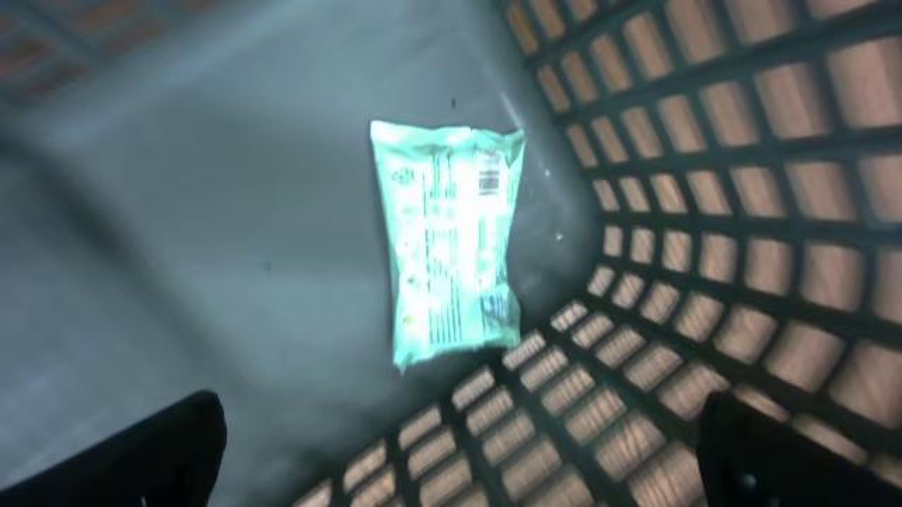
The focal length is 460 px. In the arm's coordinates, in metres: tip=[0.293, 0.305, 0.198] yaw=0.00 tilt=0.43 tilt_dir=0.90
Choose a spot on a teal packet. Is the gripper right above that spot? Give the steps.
Teal packet: at (448, 169)
Going straight down, the gripper lands at: (369, 278)
Error right in the picture ≈ 0.041 m
Error up in the picture ≈ 0.060 m
Picture right, in the arm's axes = (cos(yaw), sin(yaw)) = (cos(0.00), sin(0.00)) = (1.000, 0.000)
Picture up, in the arm's axes = (-sin(yaw), cos(yaw)) = (0.000, 1.000)
Move = error right · picture right + error up · picture up = 0.041 · (1.000, 0.000) + 0.060 · (0.000, 1.000) = (0.041, 0.060) m
Goal = tip + move = (0.293, 0.305) + (0.041, 0.060) = (0.334, 0.365) m
Distance to move = √(0.041² + 0.060²) = 0.073 m
Lined up (within 0.02 m)? 0.073 ≥ 0.02, so no
